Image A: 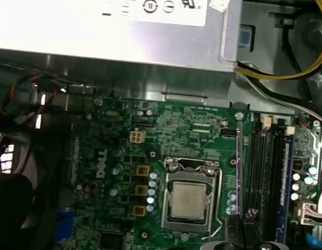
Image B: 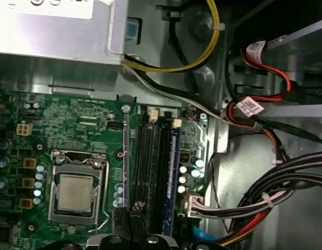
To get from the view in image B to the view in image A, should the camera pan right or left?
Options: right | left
left
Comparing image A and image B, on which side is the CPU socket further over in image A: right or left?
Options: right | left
right
